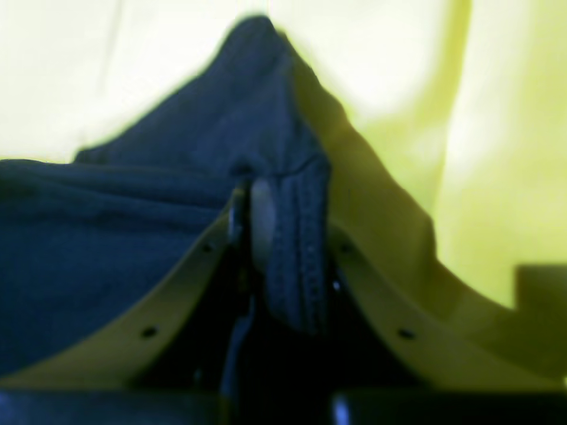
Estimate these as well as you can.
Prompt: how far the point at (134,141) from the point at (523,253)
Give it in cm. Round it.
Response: My estimate is 20 centimeters.

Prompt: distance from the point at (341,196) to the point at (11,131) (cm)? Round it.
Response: About 30 centimeters apart.

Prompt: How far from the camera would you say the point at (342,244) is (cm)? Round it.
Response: 9 centimeters.

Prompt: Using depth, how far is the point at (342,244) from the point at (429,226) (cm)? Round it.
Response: It comes to 7 centimeters.

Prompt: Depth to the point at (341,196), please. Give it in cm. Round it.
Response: Estimated at 14 centimeters.

